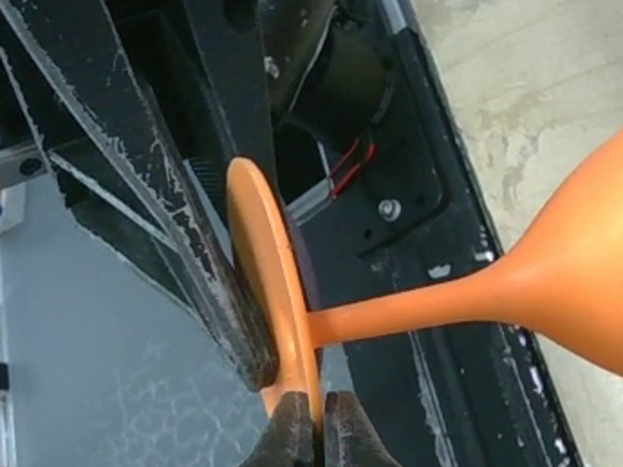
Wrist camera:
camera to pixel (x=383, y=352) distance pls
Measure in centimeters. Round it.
About 45 centimeters from the camera.
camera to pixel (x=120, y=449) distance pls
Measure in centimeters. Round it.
About 60 centimeters from the camera.
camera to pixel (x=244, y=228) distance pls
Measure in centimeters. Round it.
About 17 centimeters from the camera.
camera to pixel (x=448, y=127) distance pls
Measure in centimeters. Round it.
About 48 centimeters from the camera.
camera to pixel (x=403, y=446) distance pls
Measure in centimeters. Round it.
About 43 centimeters from the camera.
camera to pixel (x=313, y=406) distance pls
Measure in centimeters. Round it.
About 14 centimeters from the camera.
